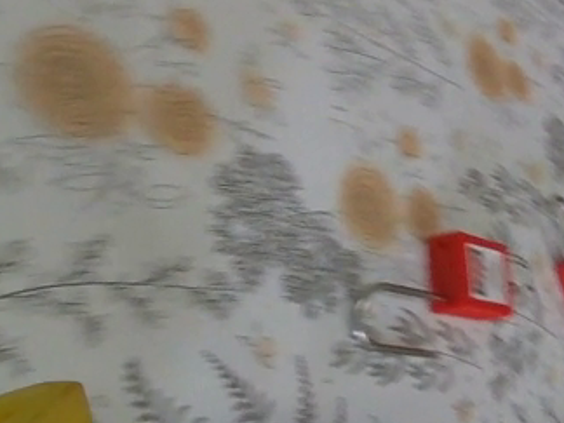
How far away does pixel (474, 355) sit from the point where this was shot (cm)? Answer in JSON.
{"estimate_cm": 34.8}
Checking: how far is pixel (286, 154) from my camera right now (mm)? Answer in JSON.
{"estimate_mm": 288}
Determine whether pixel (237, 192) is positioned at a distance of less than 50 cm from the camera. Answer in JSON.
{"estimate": true}
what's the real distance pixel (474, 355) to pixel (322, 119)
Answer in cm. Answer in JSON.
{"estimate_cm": 14.7}
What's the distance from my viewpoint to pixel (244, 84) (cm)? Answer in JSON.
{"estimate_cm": 28.0}
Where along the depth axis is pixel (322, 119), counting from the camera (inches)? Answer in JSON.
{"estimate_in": 12.2}
